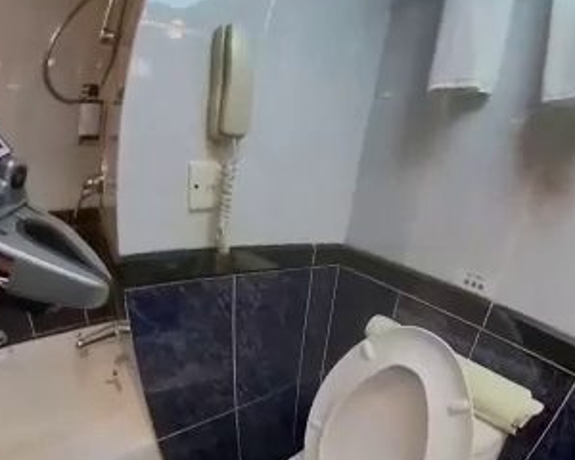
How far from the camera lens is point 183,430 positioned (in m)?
0.65

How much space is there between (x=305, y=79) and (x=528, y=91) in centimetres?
46.3

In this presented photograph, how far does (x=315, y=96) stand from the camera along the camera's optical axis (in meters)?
0.70

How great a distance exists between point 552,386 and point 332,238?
0.66 m

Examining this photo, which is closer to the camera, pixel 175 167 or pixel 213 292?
pixel 175 167

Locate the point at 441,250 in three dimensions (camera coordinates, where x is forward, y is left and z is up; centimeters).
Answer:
(59.7, -34.2, -3.1)

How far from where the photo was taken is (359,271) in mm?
800

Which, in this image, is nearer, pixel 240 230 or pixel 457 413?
pixel 457 413

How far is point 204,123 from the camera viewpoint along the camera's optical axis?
577 mm

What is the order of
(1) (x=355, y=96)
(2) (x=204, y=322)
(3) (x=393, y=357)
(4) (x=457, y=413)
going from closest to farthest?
(4) (x=457, y=413) → (3) (x=393, y=357) → (2) (x=204, y=322) → (1) (x=355, y=96)

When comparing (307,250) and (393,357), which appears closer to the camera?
(393,357)

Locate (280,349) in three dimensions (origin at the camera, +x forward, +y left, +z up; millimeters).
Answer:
(797, 30, -338)

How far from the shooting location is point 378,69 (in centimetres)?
77.5

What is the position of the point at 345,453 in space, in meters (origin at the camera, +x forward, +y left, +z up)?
(0.490, -0.103, -0.473)

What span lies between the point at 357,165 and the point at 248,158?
0.32 meters

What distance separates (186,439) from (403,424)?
590 mm

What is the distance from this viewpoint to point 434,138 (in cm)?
63.1

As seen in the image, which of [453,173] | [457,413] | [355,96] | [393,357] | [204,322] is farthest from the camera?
[355,96]

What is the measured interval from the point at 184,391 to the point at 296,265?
42.3 cm

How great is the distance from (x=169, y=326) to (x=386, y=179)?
2.023 feet

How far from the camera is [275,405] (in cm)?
82.8

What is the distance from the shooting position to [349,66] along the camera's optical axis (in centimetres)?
72.5

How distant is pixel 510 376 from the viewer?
0.42 m
